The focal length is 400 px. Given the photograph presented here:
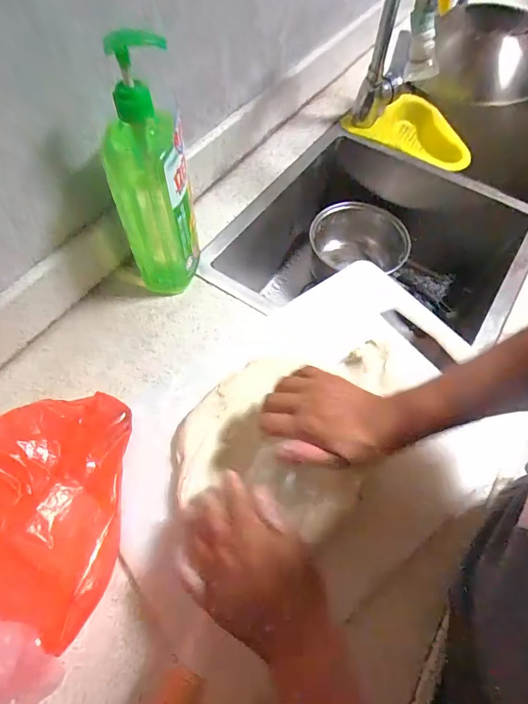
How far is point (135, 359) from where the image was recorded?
0.532 m

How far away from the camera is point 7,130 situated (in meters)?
0.409

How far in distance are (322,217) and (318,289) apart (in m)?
0.326

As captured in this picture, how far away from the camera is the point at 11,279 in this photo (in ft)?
1.615

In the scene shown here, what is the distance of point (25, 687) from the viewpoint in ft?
0.990

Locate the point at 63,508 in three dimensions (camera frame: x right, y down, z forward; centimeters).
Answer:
(-19.6, 15.3, 39.2)

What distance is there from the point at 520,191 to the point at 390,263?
1.052 feet

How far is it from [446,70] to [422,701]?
1.012m

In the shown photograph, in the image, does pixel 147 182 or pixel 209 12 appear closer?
pixel 147 182

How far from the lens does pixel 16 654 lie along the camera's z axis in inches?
12.45

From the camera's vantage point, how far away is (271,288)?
847 millimetres

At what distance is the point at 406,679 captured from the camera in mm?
362

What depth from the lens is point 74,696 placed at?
35.6cm

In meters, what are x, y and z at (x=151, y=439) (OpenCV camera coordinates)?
(-0.126, 0.098, 0.452)

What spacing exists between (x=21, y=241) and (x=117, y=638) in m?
0.445

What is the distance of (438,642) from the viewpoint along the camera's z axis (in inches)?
14.89

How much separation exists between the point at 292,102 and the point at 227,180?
226 mm

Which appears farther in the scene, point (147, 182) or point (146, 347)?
point (146, 347)

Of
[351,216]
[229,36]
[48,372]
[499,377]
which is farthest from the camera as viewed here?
[351,216]

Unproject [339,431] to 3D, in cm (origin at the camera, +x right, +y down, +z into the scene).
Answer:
(6.9, 7.3, 36.6)

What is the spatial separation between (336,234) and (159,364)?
52.9cm

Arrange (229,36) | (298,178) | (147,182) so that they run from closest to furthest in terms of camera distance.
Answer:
(147,182), (229,36), (298,178)

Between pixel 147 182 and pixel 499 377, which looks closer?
pixel 499 377
